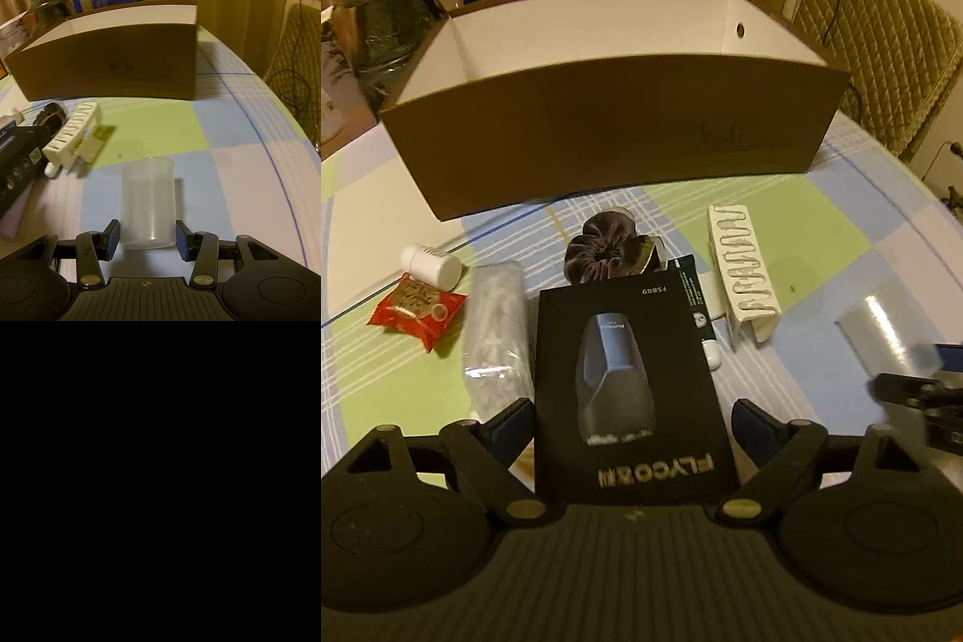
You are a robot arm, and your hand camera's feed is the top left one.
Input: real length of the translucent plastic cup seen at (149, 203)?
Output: About 67 mm.
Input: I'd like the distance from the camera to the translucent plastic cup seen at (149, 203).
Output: About 132 mm.
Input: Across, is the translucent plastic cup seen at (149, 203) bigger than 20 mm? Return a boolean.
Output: True
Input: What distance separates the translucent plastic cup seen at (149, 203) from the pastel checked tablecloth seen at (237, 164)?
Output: About 124 mm.
